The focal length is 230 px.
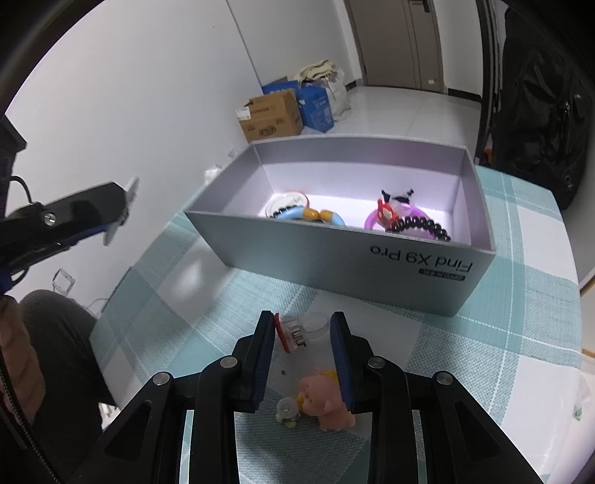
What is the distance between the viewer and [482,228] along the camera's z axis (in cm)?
8.3

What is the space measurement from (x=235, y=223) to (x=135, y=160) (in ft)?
2.992

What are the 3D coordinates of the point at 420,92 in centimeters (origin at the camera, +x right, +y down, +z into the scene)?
(108.1, -153.4, 149.9)

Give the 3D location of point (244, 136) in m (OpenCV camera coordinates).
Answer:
(-0.309, -0.650, 1.071)

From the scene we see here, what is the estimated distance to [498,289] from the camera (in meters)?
0.112

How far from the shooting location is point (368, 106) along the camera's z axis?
1403 mm

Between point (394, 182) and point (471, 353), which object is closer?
point (471, 353)

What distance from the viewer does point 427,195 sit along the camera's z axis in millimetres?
158

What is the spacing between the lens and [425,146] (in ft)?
0.426

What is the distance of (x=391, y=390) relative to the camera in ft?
0.201

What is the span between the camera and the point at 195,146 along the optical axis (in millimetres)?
873

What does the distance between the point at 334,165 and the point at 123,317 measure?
25.7 centimetres

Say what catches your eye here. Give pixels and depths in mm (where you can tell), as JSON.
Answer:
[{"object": "clear trinket", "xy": [297, 331]}, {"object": "tablecloth", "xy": [502, 334]}, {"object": "grey box", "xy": [346, 261], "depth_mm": 113}]

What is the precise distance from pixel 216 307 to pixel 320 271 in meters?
0.088

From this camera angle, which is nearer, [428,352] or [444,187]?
[428,352]

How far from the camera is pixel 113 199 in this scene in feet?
0.241

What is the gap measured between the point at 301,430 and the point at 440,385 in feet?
0.262

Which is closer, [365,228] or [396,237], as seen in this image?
[396,237]
